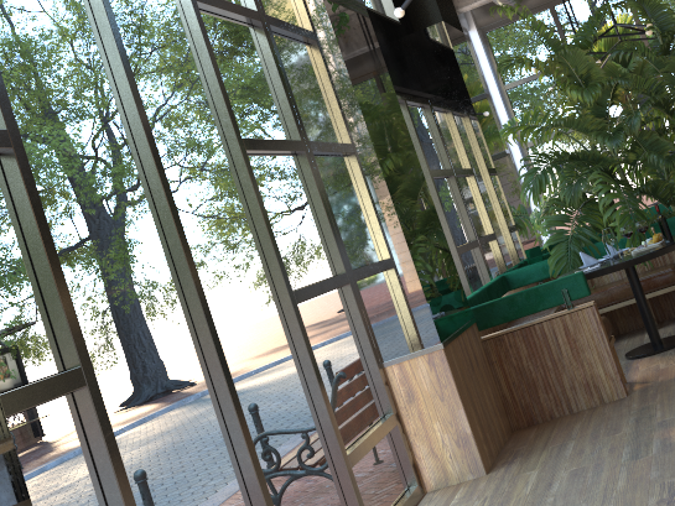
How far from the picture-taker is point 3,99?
3.71 metres

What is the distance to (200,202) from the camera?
16.5 feet

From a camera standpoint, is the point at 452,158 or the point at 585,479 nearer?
the point at 585,479

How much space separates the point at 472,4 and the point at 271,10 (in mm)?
7447

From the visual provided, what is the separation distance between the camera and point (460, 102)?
1021 centimetres

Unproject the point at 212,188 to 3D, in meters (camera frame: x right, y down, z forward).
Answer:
(-0.58, -0.31, 5.20)

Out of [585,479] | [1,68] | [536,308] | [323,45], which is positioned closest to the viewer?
[1,68]

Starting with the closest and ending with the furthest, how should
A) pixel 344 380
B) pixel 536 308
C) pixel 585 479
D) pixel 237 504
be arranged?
pixel 237 504, pixel 585 479, pixel 344 380, pixel 536 308

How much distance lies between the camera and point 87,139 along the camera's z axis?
426cm

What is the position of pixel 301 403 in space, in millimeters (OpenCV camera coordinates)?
(-165, 714, 5376)

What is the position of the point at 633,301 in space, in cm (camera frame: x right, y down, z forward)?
(252, 41, 931)

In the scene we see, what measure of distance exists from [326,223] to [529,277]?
4062 millimetres

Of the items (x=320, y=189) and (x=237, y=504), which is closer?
(x=237, y=504)

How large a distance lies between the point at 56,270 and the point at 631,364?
549 centimetres

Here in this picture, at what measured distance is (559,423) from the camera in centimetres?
700

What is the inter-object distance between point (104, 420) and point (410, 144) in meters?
3.99

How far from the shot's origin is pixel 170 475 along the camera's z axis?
4.08 meters

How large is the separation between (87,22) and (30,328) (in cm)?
154

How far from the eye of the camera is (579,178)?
9.99m

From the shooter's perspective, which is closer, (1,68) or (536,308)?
(1,68)

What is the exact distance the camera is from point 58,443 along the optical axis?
354 cm

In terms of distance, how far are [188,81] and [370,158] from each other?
56.1 inches

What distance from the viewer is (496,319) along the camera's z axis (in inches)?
287
